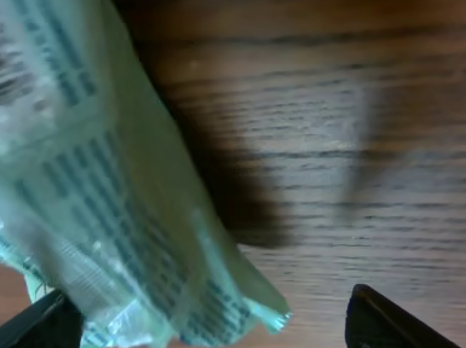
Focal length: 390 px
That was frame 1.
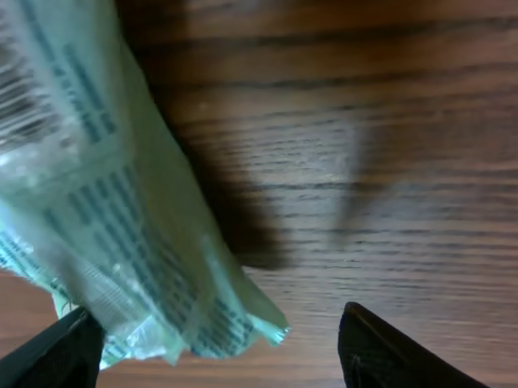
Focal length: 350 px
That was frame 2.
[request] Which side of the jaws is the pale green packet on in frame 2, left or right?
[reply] Left.
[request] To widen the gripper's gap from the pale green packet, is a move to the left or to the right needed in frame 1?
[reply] Right.
